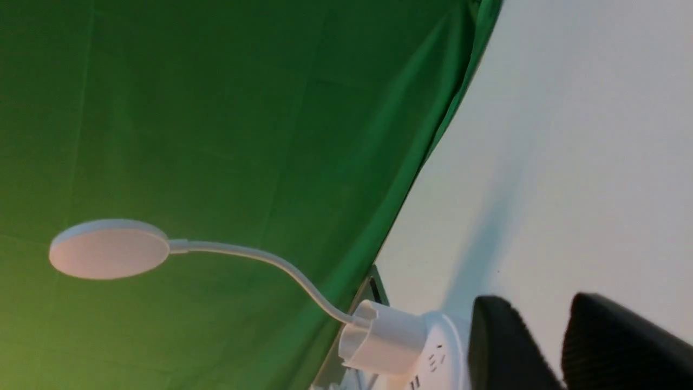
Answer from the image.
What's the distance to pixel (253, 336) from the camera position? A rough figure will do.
The camera is separated from pixel (253, 336) by 0.71 m.
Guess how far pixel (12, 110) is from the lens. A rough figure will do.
The distance from the camera to pixel (12, 110) comes out to 0.56 m.
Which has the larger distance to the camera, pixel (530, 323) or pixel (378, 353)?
In this photo, of pixel (530, 323) and pixel (378, 353), the more distant one is pixel (378, 353).
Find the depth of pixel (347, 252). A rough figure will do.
The distance from the camera to pixel (347, 252) comes out to 0.69 m.
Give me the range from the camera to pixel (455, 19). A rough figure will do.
The distance from the camera to pixel (455, 19) is 0.59 m.
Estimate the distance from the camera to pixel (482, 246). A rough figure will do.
The distance from the camera to pixel (482, 246) is 0.47 m.
